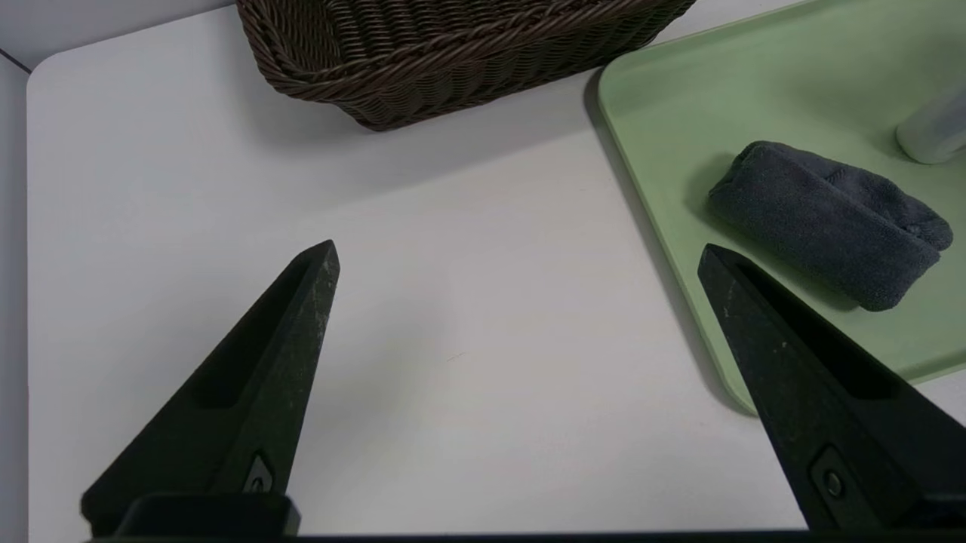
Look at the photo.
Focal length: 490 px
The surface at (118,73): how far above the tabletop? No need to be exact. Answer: 0 mm
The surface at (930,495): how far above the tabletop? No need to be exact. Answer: 240 mm
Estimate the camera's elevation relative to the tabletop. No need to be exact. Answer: 309 mm
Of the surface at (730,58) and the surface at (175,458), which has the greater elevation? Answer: the surface at (175,458)
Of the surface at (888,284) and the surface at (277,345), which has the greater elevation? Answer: the surface at (277,345)
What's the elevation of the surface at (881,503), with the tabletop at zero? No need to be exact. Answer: 233 mm
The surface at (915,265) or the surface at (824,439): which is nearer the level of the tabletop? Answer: the surface at (915,265)
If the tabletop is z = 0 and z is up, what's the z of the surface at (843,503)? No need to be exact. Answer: 224 mm
